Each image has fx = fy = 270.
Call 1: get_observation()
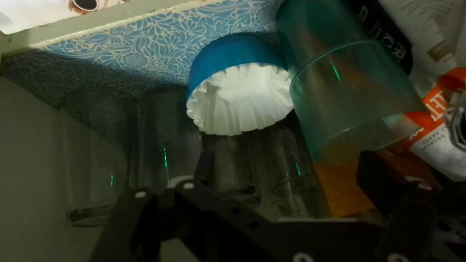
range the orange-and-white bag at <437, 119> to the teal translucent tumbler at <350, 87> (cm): 7.7
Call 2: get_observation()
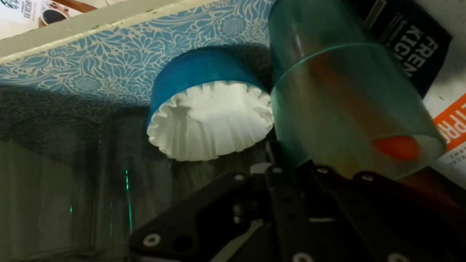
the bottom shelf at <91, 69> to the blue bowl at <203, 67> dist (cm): 9.3
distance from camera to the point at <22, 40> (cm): 19.4
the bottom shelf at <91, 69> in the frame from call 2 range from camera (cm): 21.9
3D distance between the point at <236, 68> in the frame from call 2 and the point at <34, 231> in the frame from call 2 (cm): 22.4
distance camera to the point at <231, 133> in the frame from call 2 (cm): 28.8
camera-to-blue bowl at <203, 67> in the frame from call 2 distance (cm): 21.2
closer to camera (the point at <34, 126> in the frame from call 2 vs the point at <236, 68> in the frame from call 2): point at <236, 68> in the frame from call 2
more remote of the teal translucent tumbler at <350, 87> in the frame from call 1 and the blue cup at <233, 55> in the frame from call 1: blue cup
